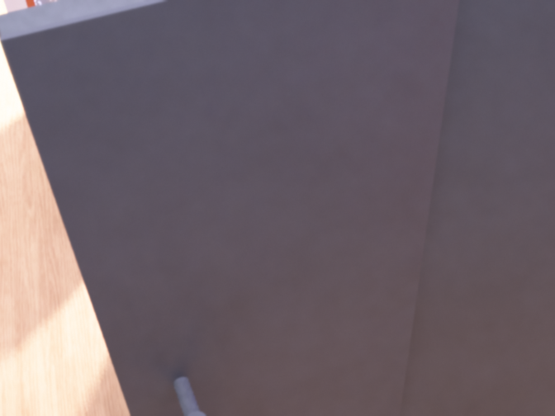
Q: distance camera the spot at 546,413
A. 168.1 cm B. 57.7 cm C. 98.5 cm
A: B.
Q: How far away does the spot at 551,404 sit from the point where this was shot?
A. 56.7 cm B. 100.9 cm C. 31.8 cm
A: A.
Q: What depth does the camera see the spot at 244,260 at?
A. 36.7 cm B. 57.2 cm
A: A.
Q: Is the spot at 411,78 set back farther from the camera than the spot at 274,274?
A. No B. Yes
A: A.
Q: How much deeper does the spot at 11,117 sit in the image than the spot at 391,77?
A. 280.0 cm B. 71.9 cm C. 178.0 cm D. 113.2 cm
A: B.
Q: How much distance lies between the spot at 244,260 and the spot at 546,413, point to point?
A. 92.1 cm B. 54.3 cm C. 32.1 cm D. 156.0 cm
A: C.
